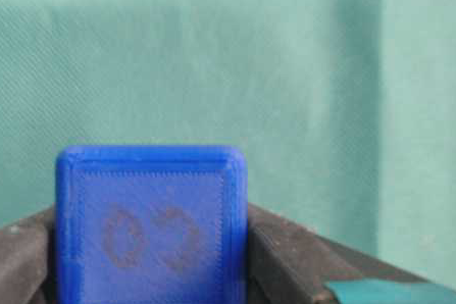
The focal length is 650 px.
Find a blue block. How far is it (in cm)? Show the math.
Pixel: (150, 235)
Edges: (55, 236), (246, 236)
Size in pixels = 246 − 55 = 191 px
True size ≈ 3.9 cm
Distance from the camera = focal length × true size ÷ size in pixels = 650 × 3.9 ÷ 191 = 13.3 cm
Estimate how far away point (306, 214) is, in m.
0.209
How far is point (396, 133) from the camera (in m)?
0.207
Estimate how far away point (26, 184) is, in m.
0.208
